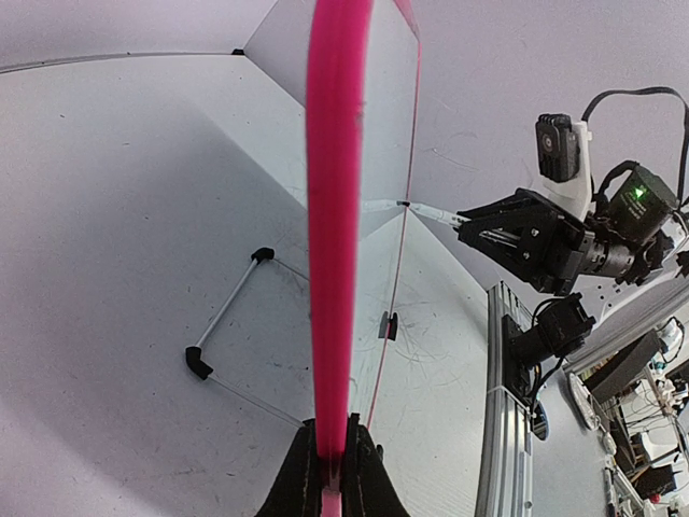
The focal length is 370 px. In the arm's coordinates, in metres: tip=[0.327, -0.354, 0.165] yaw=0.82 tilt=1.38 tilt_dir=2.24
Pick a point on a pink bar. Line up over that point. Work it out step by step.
Pink bar: at (340, 22)
Going straight down, the gripper lands at: (178, 498)
Gap right in the picture ~ -0.058 m, after correcting for the viewing angle (in raw pixels, the point is right of the landing spot)
Gap up in the picture ~ 0.006 m
Picture right, in the arm's axes = (cos(yaw), sin(yaw)) = (cos(0.82), sin(0.82)) = (0.682, 0.731)
Picture up, in the arm's axes = (-sin(yaw), cos(yaw)) = (-0.731, 0.682)
Move = gap right * picture right + gap up * picture up = -0.058 * (0.682, 0.731) + 0.006 * (-0.731, 0.682) = (-0.044, -0.038) m
Goal = tip + move = (0.327, -0.354) + (-0.044, -0.038) = (0.283, -0.392) m
Distance to move = sqrt((-0.044)**2 + (-0.038)**2) = 0.058 m
Lined up before moving (within 0.02 m)? 0.058 >= 0.02, so no
